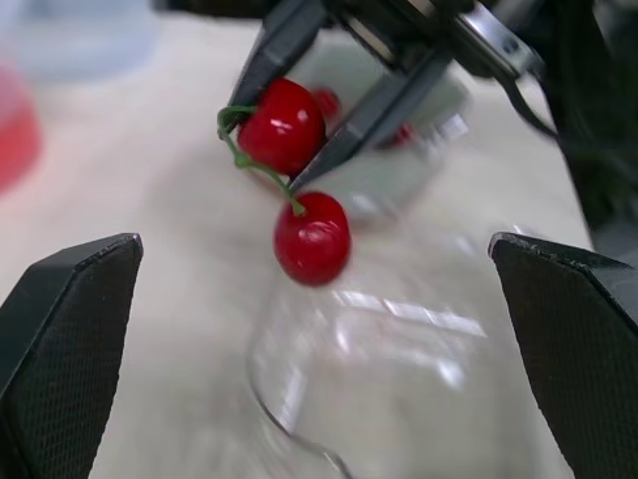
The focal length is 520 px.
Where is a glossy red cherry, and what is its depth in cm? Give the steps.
Location: (314, 237)
Edge pixels: (313, 193), (313, 285)
Size in the image = 285 - 193 = 92 px
Physical size ≈ 2.8 cm
Distance from the camera = focal length × physical size / size in the image = 520 × 2.8 / 92 = 15.8 cm
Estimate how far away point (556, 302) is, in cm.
7.9
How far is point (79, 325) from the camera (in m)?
0.070
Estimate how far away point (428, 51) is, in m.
0.177
